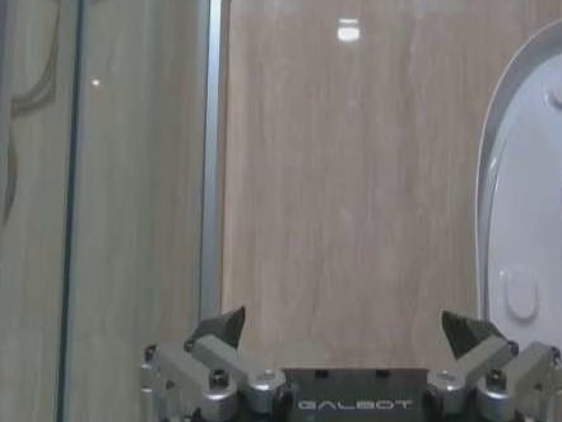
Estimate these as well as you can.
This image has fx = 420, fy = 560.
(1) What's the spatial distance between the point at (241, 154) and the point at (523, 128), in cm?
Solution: About 48.3 centimetres apart.
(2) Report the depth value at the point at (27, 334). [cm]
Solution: Depth: 39.3 centimetres.
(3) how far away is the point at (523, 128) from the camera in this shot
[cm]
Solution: Somewhere near 46.5 centimetres.
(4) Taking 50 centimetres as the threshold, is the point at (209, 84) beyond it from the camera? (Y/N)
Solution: Y.
